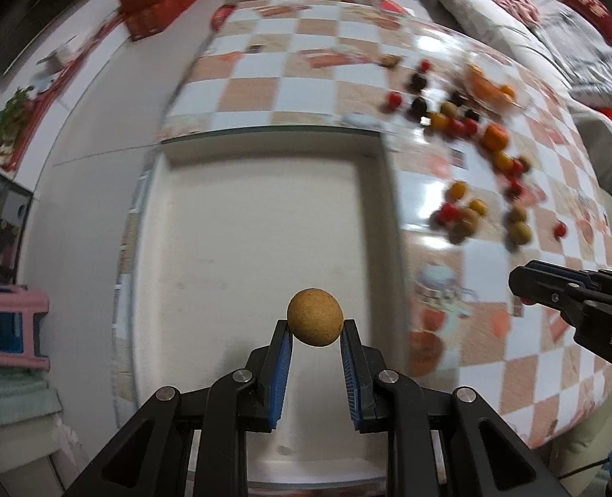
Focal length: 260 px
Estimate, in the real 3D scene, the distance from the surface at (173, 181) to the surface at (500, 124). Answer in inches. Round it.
17 inches

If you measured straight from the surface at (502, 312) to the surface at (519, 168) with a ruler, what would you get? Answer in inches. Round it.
7 inches

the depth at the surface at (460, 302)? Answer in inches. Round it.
8 inches

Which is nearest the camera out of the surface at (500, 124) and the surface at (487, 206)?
The surface at (487, 206)

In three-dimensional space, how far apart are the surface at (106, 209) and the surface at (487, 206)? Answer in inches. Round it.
17 inches

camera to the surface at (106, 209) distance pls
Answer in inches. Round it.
9 inches

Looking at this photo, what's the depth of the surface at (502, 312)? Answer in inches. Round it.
8 inches

